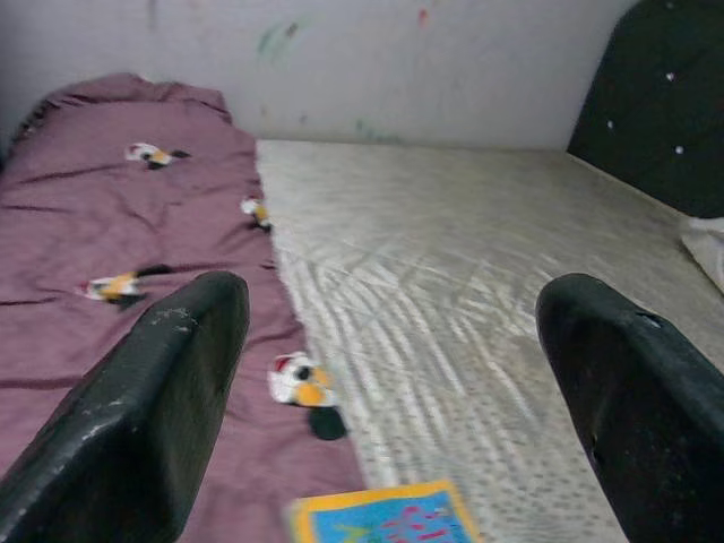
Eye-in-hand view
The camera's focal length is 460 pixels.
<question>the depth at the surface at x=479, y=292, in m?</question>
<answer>Around 0.794 meters.</answer>
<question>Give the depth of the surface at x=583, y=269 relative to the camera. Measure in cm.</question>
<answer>Around 92.4 centimeters.</answer>
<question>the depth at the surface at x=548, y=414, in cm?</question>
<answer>Somewhere near 57.9 centimeters.</answer>
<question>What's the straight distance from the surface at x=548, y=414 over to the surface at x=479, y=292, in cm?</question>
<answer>That's roughly 26.2 centimeters.</answer>
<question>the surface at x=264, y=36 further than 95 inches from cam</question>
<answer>No.</answer>
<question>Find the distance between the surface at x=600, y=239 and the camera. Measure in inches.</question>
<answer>42.4 inches from the camera.</answer>
